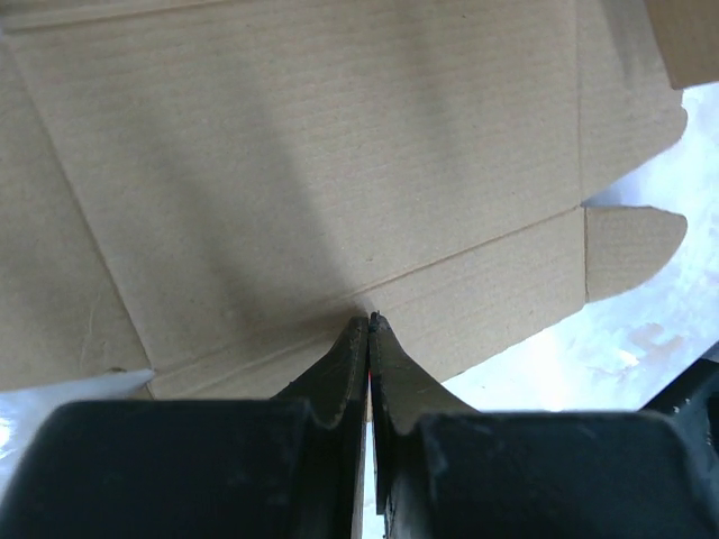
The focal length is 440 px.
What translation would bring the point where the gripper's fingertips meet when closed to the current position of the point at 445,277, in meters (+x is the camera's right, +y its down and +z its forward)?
(0.028, -0.016, 0.012)

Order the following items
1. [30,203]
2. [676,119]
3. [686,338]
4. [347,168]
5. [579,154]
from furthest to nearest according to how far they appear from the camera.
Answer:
[686,338] > [676,119] > [579,154] > [347,168] > [30,203]

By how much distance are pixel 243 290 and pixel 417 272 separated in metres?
0.060

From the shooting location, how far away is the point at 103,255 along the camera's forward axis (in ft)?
0.373

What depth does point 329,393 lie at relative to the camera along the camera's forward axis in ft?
0.271

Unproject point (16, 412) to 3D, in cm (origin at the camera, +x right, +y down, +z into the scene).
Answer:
(-9.1, 3.7, 11.4)

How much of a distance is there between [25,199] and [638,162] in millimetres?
224

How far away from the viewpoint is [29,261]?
4.21 inches

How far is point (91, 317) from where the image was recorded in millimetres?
116

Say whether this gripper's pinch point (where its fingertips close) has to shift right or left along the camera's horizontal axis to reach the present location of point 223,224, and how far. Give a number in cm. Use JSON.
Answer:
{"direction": "left", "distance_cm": 4.1}

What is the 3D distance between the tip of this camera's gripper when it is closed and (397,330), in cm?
1.4

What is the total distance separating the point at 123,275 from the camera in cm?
11.6

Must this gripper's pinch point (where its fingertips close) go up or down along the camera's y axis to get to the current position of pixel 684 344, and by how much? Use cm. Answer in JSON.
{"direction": "down", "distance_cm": 2.4}

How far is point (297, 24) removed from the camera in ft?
0.394

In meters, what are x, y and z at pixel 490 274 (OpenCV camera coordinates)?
(0.048, 0.002, 0.170)

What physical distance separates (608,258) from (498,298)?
0.061 metres

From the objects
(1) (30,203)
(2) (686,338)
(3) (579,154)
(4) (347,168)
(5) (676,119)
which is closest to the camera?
(1) (30,203)

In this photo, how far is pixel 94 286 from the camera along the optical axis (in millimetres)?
114

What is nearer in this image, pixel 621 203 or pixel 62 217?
pixel 62 217

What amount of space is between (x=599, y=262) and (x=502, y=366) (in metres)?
0.063

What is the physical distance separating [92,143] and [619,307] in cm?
22.8

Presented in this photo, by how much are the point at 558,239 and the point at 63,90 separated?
17.3cm

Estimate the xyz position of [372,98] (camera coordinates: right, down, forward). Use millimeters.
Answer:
(2, -53, 135)

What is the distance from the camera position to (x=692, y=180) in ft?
0.727

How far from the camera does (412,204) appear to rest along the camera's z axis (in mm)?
149

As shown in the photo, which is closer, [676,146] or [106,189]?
[106,189]

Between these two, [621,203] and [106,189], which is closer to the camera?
[106,189]
